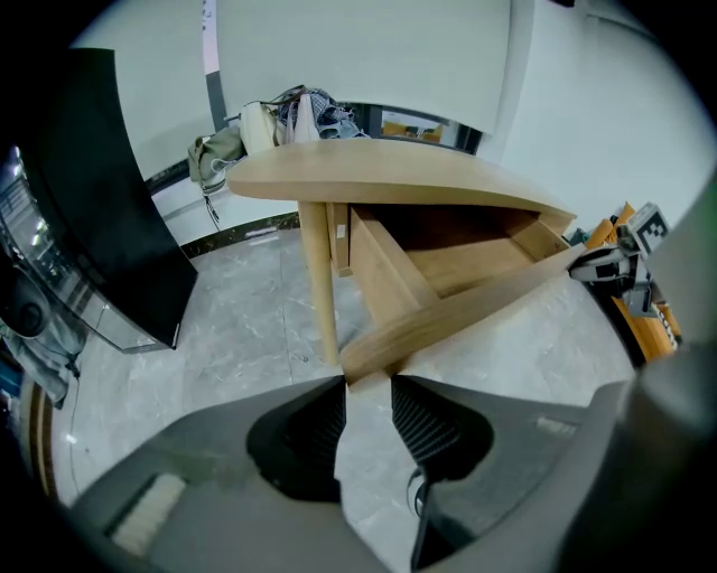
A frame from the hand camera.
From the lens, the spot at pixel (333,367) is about 44.4 cm away.
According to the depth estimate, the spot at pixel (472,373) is 43.3 cm from the camera.
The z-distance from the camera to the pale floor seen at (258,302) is 56.2 cm.
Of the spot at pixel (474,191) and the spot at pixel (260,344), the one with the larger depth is the spot at pixel (260,344).
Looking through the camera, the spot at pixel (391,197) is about 10.8 cm away.
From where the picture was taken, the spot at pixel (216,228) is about 67.9 cm away.
